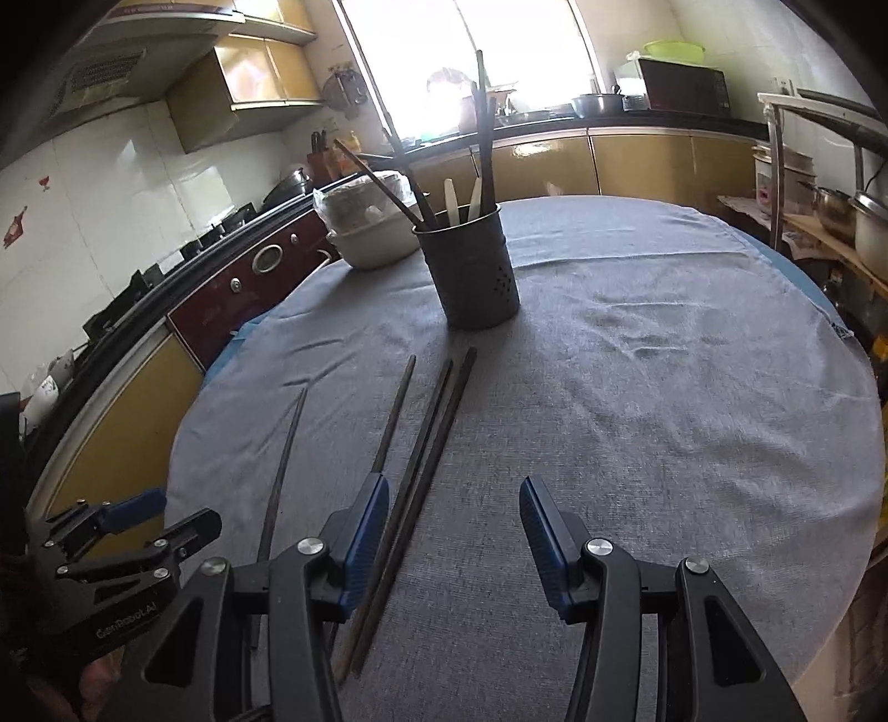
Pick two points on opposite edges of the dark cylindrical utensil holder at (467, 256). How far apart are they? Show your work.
Real span ~ 7.0 cm
Opposite edges: (432, 278), (509, 258)
Span in pixels = sqrt((509 - 432)**2 + (278 - 258)**2) = 80 px
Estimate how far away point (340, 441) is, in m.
0.258
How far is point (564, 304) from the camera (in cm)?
30.6
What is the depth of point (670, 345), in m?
0.225
